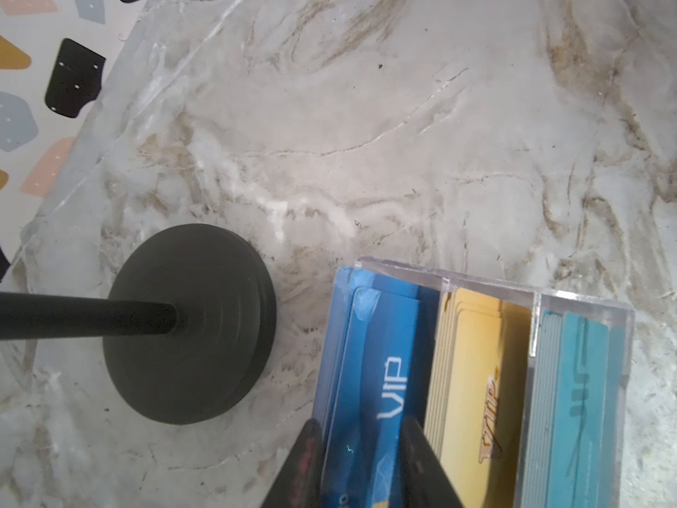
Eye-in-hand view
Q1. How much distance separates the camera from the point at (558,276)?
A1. roughly 151 mm

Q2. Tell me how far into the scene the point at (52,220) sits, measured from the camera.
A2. roughly 259 mm

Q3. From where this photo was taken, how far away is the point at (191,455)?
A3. roughly 191 mm

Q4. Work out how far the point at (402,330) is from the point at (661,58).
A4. roughly 193 mm

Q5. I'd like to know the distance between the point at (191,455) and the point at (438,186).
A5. roughly 209 mm

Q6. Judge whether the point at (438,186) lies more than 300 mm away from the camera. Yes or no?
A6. no

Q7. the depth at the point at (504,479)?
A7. roughly 113 mm

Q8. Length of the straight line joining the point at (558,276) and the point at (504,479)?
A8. roughly 93 mm

